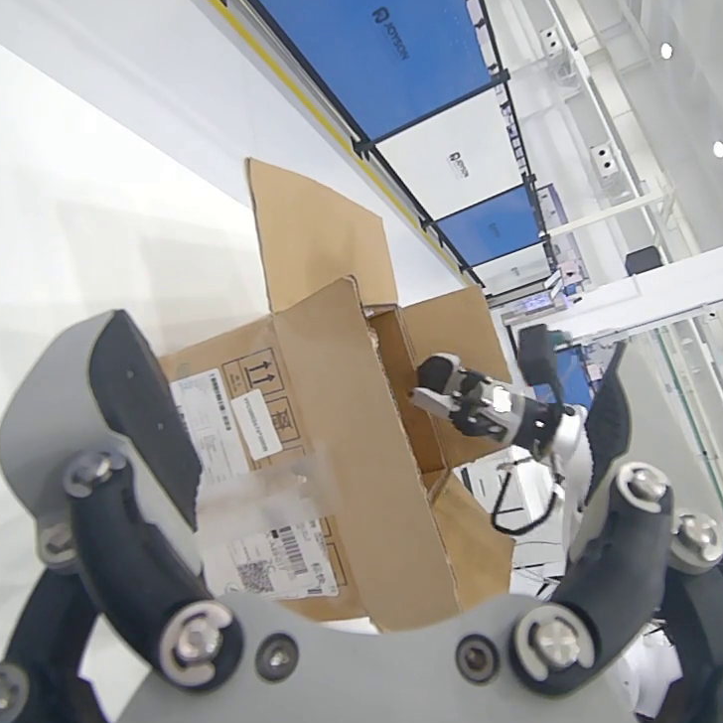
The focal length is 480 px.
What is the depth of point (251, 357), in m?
0.330
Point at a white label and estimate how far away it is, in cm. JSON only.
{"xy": [258, 431], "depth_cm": 32.8}
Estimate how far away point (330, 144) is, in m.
3.041
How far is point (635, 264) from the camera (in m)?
5.894
